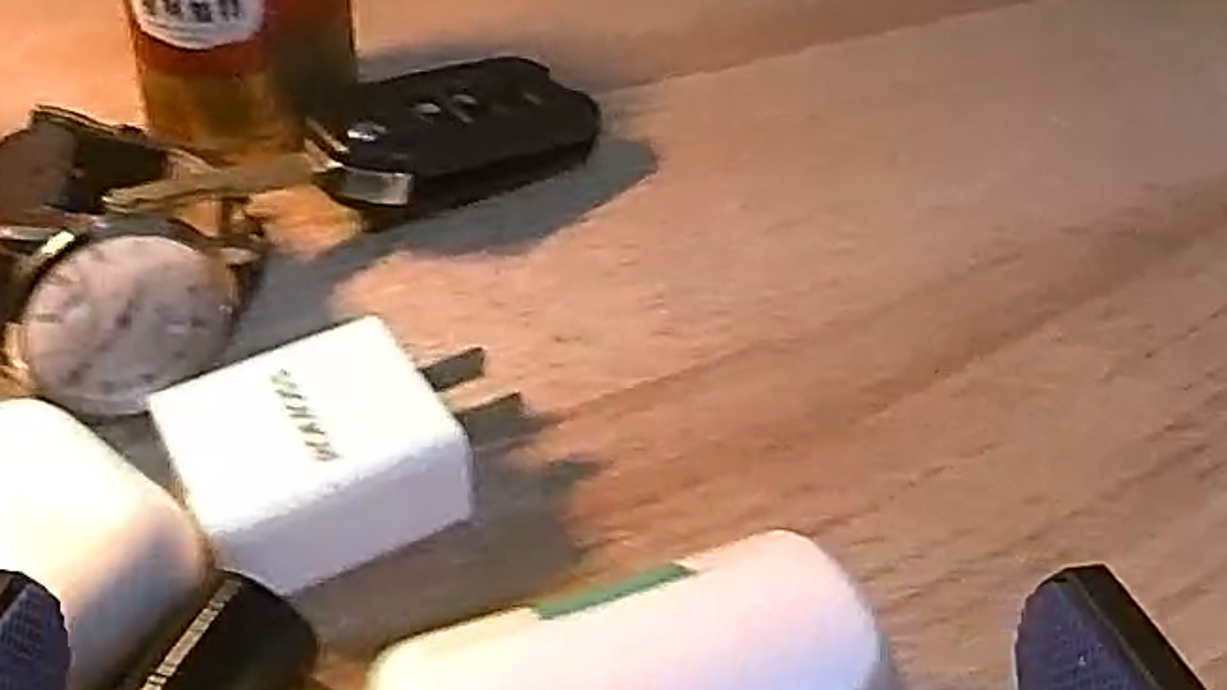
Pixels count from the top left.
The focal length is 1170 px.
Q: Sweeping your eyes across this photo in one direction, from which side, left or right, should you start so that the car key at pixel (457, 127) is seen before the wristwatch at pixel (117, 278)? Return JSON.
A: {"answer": "right"}
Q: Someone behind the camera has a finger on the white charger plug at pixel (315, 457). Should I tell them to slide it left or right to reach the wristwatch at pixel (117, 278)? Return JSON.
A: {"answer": "left"}
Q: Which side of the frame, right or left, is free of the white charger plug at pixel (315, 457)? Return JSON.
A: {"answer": "right"}
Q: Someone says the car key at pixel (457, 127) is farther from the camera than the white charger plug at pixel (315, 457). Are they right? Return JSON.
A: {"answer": "yes"}
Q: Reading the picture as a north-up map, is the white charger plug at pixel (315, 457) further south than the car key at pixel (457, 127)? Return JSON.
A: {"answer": "yes"}
